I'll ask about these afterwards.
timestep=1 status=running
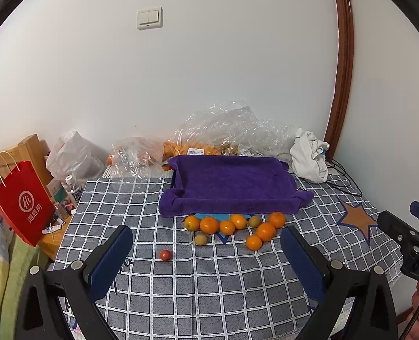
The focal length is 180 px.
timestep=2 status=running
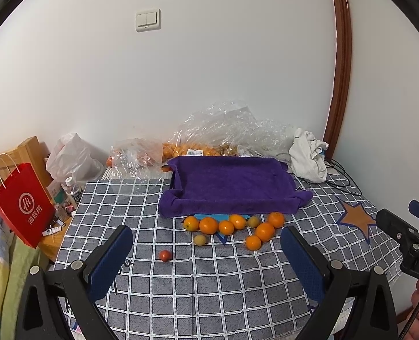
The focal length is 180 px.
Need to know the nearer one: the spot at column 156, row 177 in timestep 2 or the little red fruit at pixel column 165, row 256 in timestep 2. The little red fruit at pixel column 165, row 256 in timestep 2
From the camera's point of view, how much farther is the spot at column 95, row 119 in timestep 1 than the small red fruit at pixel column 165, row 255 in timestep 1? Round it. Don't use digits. Thirty centimetres
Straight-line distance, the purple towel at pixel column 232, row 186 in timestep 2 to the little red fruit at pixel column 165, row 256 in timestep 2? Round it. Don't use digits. Twenty-seven centimetres
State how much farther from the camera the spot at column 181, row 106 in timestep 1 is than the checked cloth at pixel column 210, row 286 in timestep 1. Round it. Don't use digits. Thirty-six centimetres
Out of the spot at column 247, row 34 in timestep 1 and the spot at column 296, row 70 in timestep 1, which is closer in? The spot at column 247, row 34 in timestep 1
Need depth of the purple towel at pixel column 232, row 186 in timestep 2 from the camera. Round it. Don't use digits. Fifty centimetres
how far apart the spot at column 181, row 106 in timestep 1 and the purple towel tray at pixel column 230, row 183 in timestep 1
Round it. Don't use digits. Thirty-four centimetres
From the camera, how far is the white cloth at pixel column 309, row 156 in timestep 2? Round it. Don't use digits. Fifty-two centimetres
